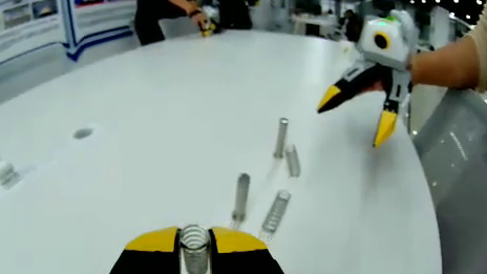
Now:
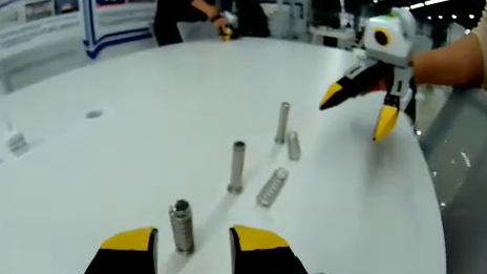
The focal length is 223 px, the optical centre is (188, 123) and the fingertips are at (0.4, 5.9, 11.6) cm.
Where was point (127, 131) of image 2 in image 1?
[120, 153]
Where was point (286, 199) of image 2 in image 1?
[290, 221]
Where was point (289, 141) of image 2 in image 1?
[287, 155]
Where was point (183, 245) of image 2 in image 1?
out of view
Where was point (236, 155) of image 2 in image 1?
[241, 188]
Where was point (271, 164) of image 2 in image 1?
[272, 184]
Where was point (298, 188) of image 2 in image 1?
[301, 207]
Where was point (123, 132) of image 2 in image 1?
[116, 155]
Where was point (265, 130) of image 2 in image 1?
[261, 143]
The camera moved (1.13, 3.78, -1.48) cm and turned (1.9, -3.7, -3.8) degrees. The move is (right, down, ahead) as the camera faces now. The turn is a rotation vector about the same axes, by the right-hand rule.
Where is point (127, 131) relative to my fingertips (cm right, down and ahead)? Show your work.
In image 1: (120, 153)
Lens distortion: small
Corrected for the turn = (120, 153) rotated by (-1.9, 3.7, 3.8) degrees = (133, 156)
Shift in y = 156 − 131 = 25 px
Pixels from centre = 156 − 123 = 33 px
Depth = (focal length × move down − pixels from centre × move ahead) ÷ shift = (223 × 3.78 − 33 × (-1.48)) ÷ 25 = (842.94 − (-48.84)) ÷ 25 = 891.78 ÷ 25 = 35.7 cm
Right of the camera ≈ -10.0 cm
Down from the camera ≈ 1.4 cm
From the fingertips = (right, down, depth) − fingertips = (-10.0, 1.4, 35.7) − (0.4, 5.9, 11.6) = (-10.4, -4.5, 24.1) cm
Between the fingers? no
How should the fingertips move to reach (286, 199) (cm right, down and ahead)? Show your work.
In image 1: (290, 221)
Lens distortion: too large to triangulate
Depth ≈ 20.7 cm
Right of the camera ≈ 10.2 cm
Down from the camera ≈ 7.9 cm
From the fingertips = (right, down, depth) − fingertips = (10.2, 7.9, 20.7) − (0.4, 5.9, 11.6) = (9.8, 2.0, 9.1) cm
Between the fingers? no
